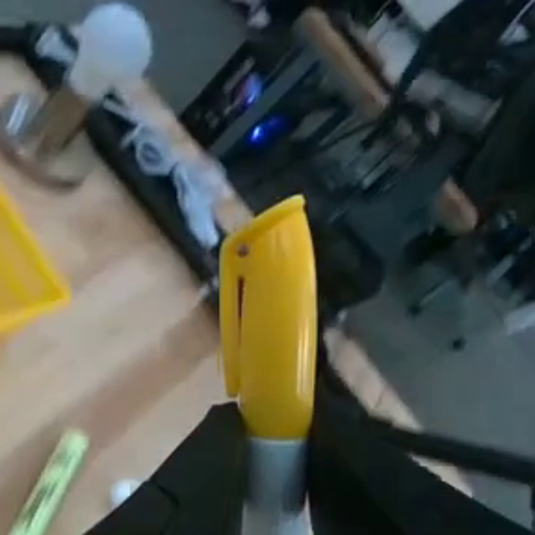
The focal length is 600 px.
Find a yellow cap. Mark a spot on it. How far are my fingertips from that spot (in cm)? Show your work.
Where the fingertips would meet: at (278, 436), depth ≈ 11.0 cm
Yellow cap: at (266, 253), depth ≈ 9.4 cm
Forward = object depth − fingertip depth = 9.4 − 11.0 = -1.6 cm
Right of the fingertips ≈ -0.3 cm
Down from the fingertips ≈ -3.1 cm
Distance = √(forward² + right² + down²) = √((-1.6)² + (-0.3)² + (-3.1)²) = 3.5 cm
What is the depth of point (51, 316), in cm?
45.7
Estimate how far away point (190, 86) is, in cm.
306.4
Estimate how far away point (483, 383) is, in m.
3.311
